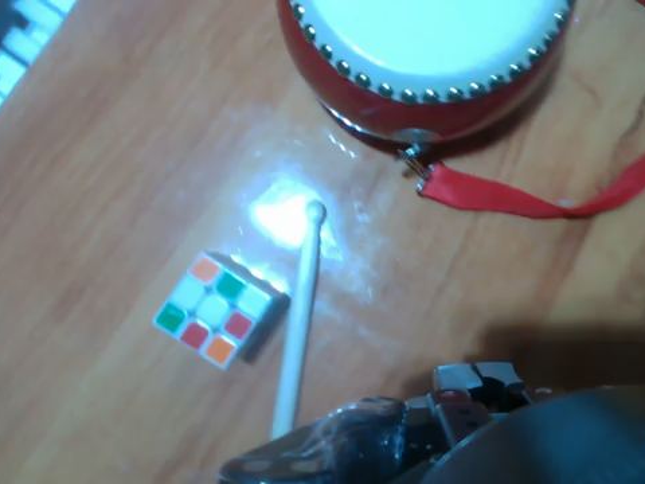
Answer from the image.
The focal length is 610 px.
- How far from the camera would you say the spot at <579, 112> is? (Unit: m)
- The depth is 0.45 m.
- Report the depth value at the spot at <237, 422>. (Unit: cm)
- The spot at <237, 422> sits about 47 cm away.
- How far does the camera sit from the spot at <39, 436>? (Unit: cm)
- 47 cm, roughly.
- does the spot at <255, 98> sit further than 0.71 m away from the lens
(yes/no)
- no
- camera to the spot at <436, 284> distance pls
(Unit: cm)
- Looks like 46 cm.
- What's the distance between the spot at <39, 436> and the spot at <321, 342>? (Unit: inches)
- It comes to 9 in.
